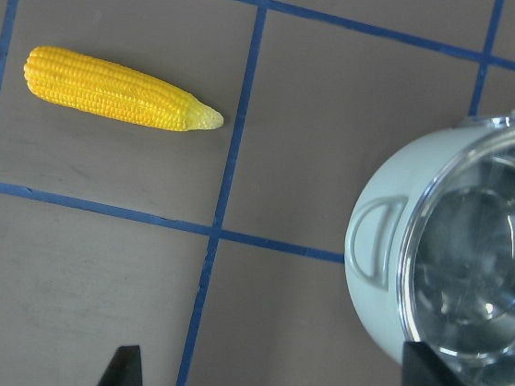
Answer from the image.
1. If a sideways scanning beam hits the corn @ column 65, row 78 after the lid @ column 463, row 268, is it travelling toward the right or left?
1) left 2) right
1
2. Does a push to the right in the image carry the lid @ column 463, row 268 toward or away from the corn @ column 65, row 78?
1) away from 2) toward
1
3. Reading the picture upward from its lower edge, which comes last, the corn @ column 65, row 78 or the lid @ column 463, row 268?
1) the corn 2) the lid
1
